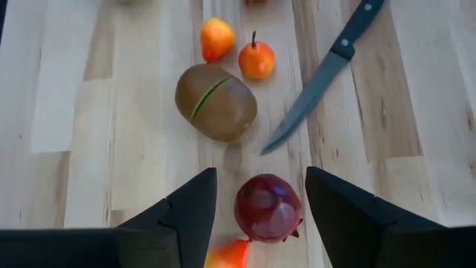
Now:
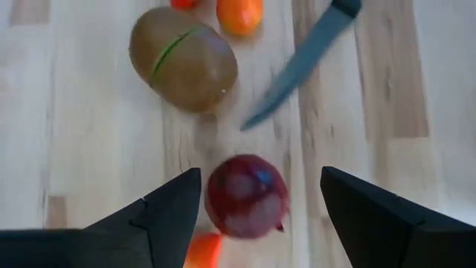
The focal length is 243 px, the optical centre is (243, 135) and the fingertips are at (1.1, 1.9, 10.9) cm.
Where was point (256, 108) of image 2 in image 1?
[273, 136]
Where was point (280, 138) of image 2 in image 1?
[293, 161]
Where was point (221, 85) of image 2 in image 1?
[244, 120]
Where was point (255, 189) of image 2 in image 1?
[273, 202]
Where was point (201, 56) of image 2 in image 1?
[229, 100]
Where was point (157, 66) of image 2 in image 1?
[196, 110]
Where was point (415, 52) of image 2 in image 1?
[405, 85]
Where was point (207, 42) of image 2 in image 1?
[233, 89]
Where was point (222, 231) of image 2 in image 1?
[249, 236]
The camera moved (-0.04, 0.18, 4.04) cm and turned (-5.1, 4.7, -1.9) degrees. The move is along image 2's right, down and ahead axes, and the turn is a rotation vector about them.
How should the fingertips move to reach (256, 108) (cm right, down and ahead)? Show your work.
Same point in image 1: (273, 136)
Lens distortion: small
With the camera's turn undone = (273, 136) rotated by (5.1, -4.7, 1.9) degrees = (253, 115)
Disparity in y = 115 - 108 = 7 px, too small to triangulate
Depth by eye ~ 16.9 cm
Right of the camera = (x - centre x) * depth / focal length = (256 - 243) * 16.9 / 243 = 0.9 cm
Down from the camera = (y - centre y) * depth / focal length = (108 - 135) * 16.9 / 243 = -1.9 cm
From the fingertips = (right, down, depth) - fingertips = (0.9, -1.9, 16.9) - (1.1, 1.9, 10.9) = (-0.2, -3.8, 6.0) cm
Is that point where the fingertips would close? no
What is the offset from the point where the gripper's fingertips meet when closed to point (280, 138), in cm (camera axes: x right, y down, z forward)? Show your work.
Same point in image 1: (293, 161)
Lens distortion: small
With the camera's turn undone = (293, 161) rotated by (5.1, -4.7, 1.9) degrees = (272, 140)
Disparity in x = 272 - 280 = -8 px, too small to triangulate
Depth by eye ~ 16.7 cm
Right of the camera = (x - centre x) * depth / focal length = (280 - 243) * 16.7 / 243 = 2.5 cm
Down from the camera = (y - centre y) * depth / focal length = (138 - 135) * 16.7 / 243 = 0.2 cm
From the fingertips = (right, down, depth) - fingertips = (2.5, 0.2, 16.7) - (1.1, 1.9, 10.9) = (1.4, -1.7, 5.8) cm
Is that point where the fingertips would close? no
